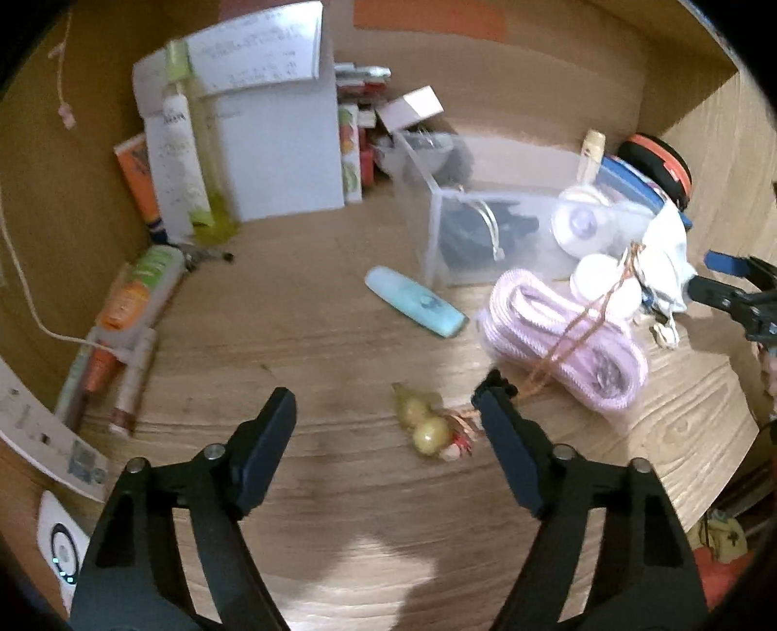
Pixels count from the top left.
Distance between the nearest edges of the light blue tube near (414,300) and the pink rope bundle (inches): 0.4 inches
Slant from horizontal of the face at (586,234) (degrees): 85 degrees
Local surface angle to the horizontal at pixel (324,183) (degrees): 88 degrees
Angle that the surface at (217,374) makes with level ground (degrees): 0 degrees
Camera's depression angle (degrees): 47 degrees
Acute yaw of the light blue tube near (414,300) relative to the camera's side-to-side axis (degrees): 41 degrees
